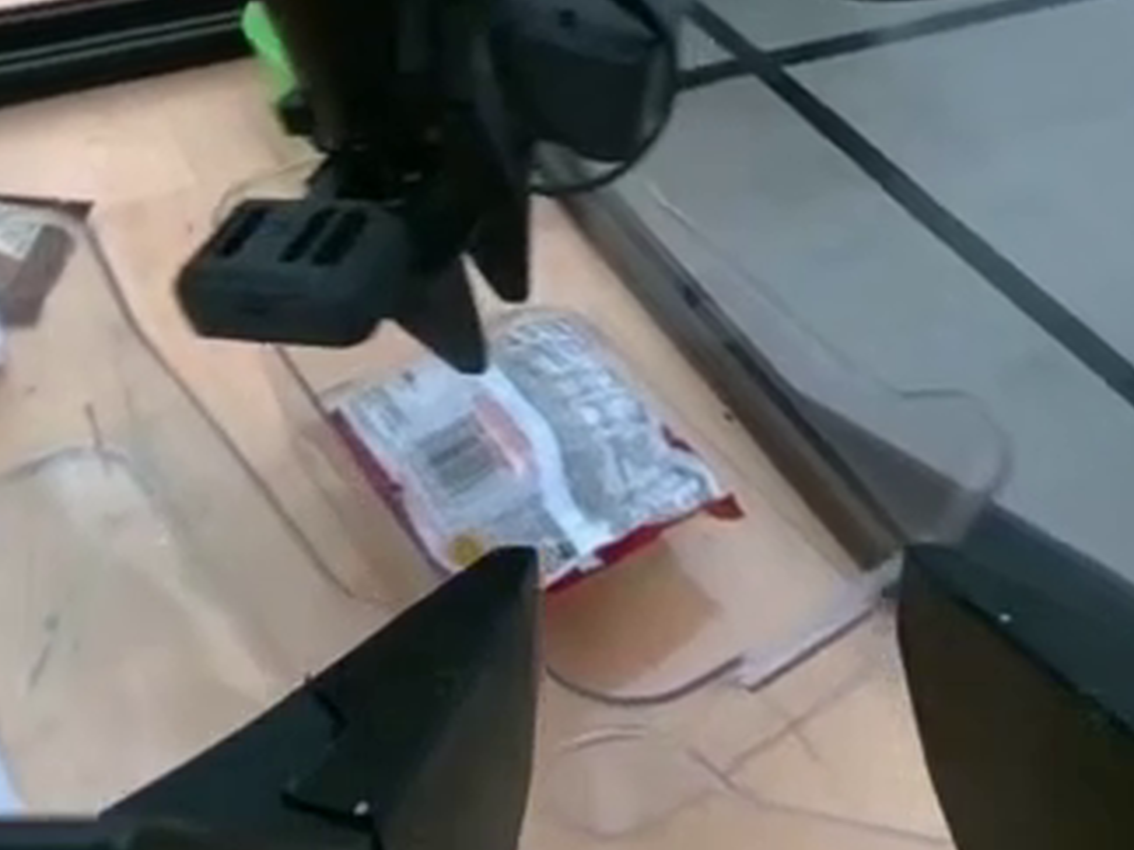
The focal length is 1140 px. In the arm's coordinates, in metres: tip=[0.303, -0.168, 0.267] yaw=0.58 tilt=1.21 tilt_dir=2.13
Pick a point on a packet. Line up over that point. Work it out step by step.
Packet: pixel (519, 456)
Where the gripper would land: below the image
Gap right in the image ~ -0.030 m
Gap up in the image ~ 0.215 m
Image right, in the arm's axes = (cos(yaw), sin(yaw)) = (cos(0.58), sin(0.58)) = (0.836, 0.548)
Image up, in the arm's axes = (-sin(yaw), cos(yaw)) = (-0.548, 0.836)
Move = gap right * image right + gap up * image up = -0.030 * (0.836, 0.548) + 0.215 * (-0.548, 0.836) = (-0.143, 0.163) m
Target = tip + move = (0.303, -0.168) + (-0.143, 0.163) = (0.160, -0.005) m
Distance to move = sqrt((-0.143)**2 + 0.163**2) = 0.217 m
Lined up before the move (within 0.02 m)? 0.217 >= 0.02, so no
